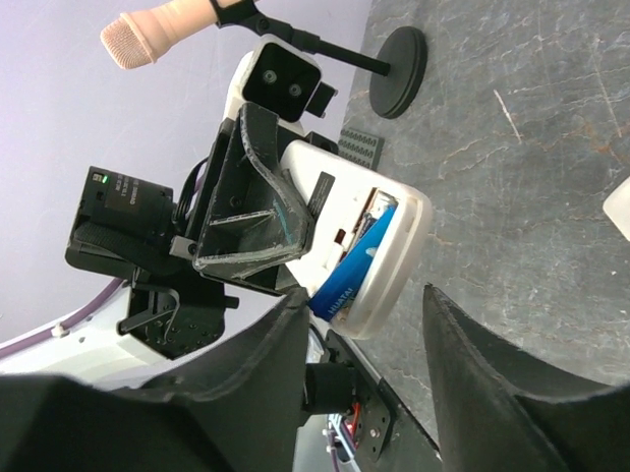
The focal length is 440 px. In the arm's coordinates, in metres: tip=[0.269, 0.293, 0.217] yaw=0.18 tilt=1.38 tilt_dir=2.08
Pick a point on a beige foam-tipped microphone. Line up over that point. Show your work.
Beige foam-tipped microphone: at (160, 25)
Where the gripper would land: (366, 295)
Offset right in the image ≈ -0.271 m
Offset up in the image ≈ 0.309 m
Image right, in the arm's axes = (cos(yaw), sin(yaw)) = (cos(0.18), sin(0.18)) = (0.984, 0.179)
Image up, in the arm's axes = (-sin(yaw), cos(yaw)) = (-0.179, 0.984)
Move = offset right × image right + offset up × image up = -0.271 × (0.984, 0.179) + 0.309 × (-0.179, 0.984) = (-0.322, 0.256) m
New position = tip + move = (0.269, 0.293) + (-0.322, 0.256) = (-0.053, 0.549) m
Distance to move = √((-0.322)² + 0.256²) = 0.411 m
Lined up before the move (within 0.02 m)? 0.411 ≥ 0.02, so no
